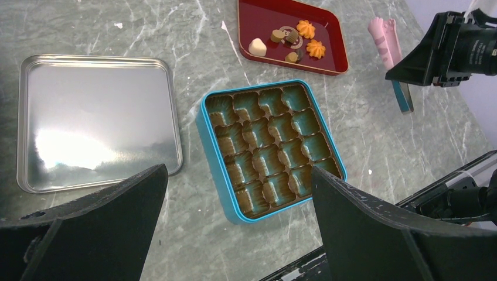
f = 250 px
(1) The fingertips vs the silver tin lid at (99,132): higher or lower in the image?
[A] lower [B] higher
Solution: [A] lower
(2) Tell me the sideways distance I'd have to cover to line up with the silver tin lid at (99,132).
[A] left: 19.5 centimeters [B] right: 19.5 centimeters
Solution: [A] left: 19.5 centimeters
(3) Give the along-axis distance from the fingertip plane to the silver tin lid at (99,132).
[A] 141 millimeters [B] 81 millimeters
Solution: [A] 141 millimeters
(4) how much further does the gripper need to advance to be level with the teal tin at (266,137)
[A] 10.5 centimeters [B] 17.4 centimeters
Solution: [B] 17.4 centimeters
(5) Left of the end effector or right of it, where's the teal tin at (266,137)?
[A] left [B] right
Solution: [B] right
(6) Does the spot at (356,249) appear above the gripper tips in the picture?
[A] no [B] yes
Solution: [A] no
